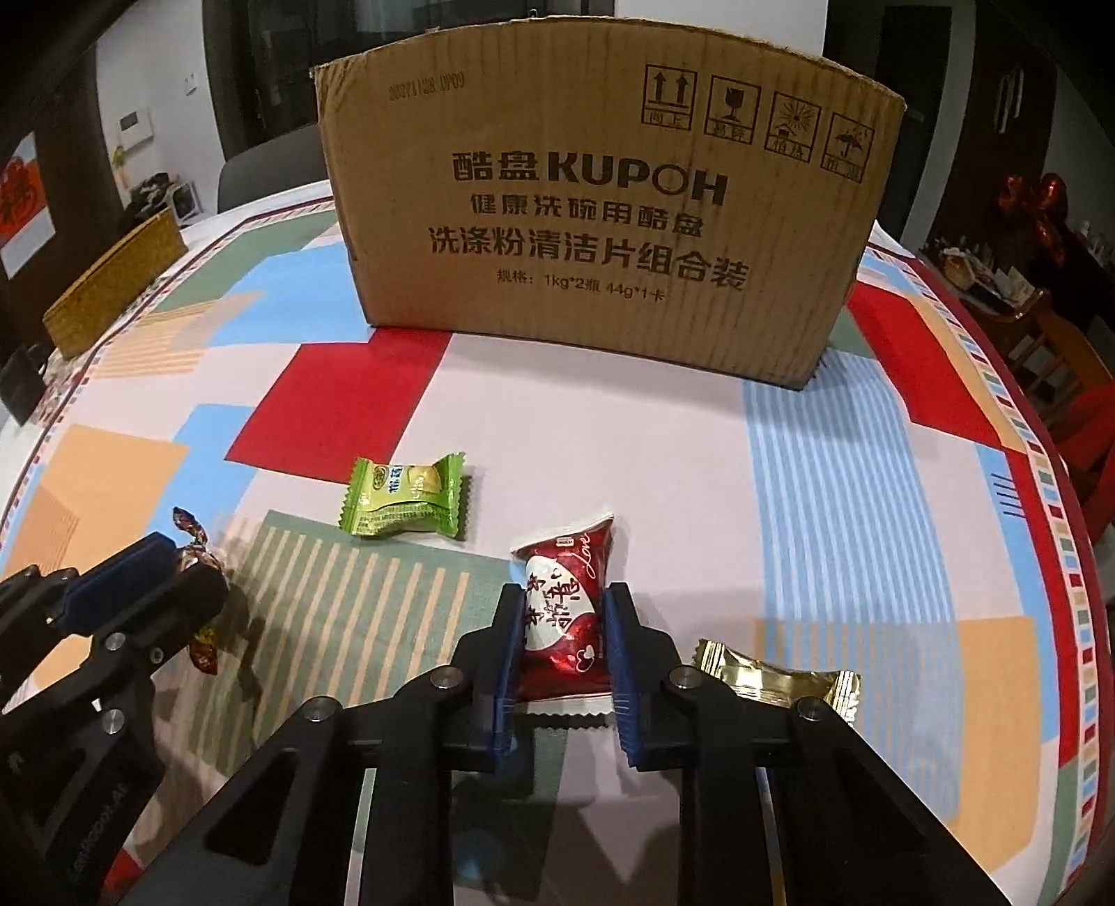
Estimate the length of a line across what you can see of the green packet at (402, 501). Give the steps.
Physical span ≈ 2.3 cm
Edge pixels: (402, 465), (402, 533)
Span in the image = 533 − 465 = 68 px
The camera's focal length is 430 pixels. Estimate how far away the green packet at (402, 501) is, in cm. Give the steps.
Distance = focal length × physical span / span in the image = 430 × 2.3 / 68 = 14.5 cm
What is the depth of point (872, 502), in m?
0.151
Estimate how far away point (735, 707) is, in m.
0.068
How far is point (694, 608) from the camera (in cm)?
12.9
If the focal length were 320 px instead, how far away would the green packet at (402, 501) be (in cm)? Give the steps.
Distance = focal length × physical span / span in the image = 320 × 2.3 / 68 = 10.8 cm
